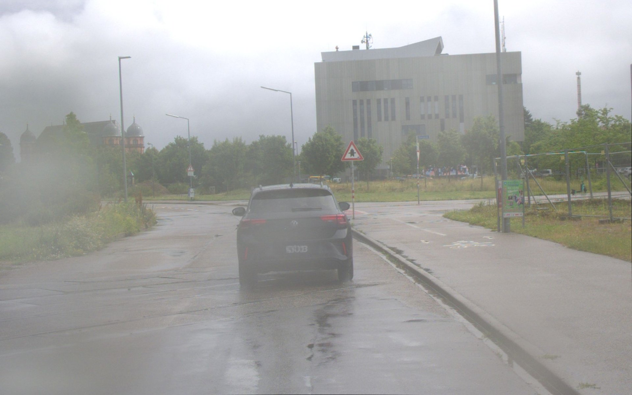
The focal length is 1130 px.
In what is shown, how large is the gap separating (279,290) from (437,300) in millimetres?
2888

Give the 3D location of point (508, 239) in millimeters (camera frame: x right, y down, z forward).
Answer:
(4176, 974, 24265)

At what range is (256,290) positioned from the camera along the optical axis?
53.8 feet

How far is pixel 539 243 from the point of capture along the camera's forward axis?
22.5 m

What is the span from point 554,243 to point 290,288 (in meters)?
7.96

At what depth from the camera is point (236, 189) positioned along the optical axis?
53.5 feet

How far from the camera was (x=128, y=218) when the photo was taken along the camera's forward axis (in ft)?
134

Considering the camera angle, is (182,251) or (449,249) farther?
(449,249)

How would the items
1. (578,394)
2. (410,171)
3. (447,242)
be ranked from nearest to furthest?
(578,394)
(447,242)
(410,171)

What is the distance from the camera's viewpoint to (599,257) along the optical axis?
729 inches

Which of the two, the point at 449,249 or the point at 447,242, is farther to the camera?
the point at 447,242

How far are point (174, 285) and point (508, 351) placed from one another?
904 centimetres

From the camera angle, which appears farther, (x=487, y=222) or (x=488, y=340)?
(x=487, y=222)

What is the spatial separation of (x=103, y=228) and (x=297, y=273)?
19.7m

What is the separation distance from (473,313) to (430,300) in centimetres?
159

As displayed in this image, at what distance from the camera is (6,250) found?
27277 mm

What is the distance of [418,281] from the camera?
16.9m

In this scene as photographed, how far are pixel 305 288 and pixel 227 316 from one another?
1212 millimetres

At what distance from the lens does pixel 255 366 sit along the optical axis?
16277mm

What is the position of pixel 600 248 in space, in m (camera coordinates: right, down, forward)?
(5.04, 0.96, 19.84)

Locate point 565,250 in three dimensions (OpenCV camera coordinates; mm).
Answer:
(4572, 1030, 20487)

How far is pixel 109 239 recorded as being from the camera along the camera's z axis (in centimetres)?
3298

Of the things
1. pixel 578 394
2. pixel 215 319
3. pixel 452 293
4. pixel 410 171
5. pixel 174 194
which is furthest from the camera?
pixel 410 171
